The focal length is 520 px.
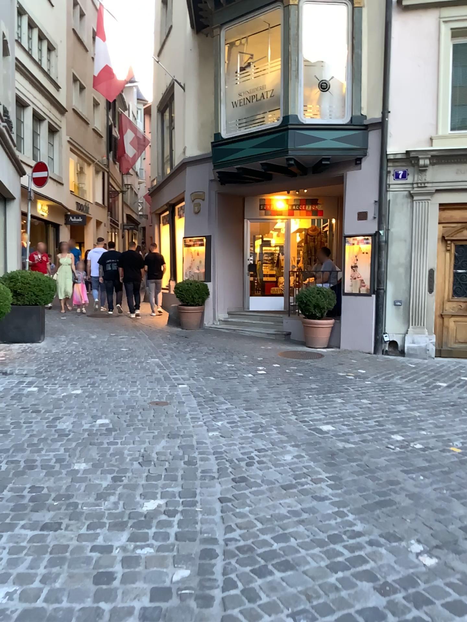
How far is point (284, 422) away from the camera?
172 inches

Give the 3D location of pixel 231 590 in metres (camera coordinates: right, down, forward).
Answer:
(-0.01, 1.14, 2.07)

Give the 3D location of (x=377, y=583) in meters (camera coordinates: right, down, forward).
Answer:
(0.59, 1.15, 2.13)

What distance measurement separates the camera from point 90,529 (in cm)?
251

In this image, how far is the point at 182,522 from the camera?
2.61m

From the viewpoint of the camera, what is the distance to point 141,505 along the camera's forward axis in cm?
279

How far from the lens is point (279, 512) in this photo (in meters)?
2.72

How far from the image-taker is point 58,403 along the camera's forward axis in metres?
4.65

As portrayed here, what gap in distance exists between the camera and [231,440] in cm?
390

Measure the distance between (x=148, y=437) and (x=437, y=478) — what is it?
2.03 m

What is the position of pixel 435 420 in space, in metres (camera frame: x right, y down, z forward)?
(1.79, 1.03, 4.57)

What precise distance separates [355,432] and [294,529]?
69.3 inches

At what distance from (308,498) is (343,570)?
71 centimetres

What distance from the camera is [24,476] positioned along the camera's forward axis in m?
3.12

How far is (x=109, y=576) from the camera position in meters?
2.14
